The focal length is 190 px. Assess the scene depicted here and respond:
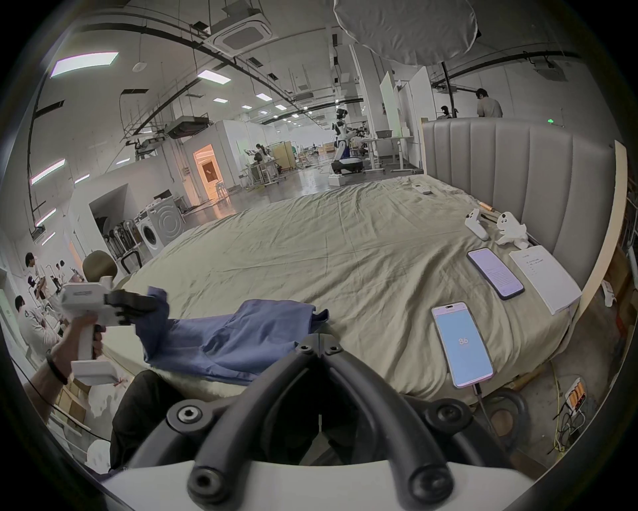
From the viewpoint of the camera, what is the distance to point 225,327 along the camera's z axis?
33.6cm

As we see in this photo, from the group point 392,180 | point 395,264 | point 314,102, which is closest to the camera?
point 395,264

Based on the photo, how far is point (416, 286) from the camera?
1.158 ft

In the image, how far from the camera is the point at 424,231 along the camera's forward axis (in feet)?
1.686

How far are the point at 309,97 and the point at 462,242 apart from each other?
8227 millimetres

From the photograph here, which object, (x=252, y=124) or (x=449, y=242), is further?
(x=252, y=124)

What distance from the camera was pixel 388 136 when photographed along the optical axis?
10.425 ft

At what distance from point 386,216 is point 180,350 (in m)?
0.744

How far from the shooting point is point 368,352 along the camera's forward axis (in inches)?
10.60

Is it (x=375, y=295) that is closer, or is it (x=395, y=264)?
(x=375, y=295)

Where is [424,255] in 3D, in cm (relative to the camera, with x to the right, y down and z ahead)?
(26.6, -0.1, 42.8)

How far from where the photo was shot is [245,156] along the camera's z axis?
6547 mm

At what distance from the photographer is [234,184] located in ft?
21.492

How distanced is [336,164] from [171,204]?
3.419 m

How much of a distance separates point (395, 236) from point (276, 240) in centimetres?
41.6

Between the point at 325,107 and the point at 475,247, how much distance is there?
7844mm

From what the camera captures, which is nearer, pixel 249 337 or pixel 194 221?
pixel 249 337

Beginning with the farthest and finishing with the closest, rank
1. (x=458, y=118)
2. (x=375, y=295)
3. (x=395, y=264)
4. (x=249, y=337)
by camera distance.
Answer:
(x=458, y=118)
(x=395, y=264)
(x=375, y=295)
(x=249, y=337)

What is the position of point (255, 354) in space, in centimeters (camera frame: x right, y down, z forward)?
(-10.7, 16.5, 27.7)

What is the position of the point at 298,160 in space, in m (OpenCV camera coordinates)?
(-0.791, -3.689, 6.680)

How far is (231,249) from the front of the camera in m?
0.728

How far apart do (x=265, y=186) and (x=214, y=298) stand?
5.656 meters

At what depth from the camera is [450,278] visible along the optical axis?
0.345 m
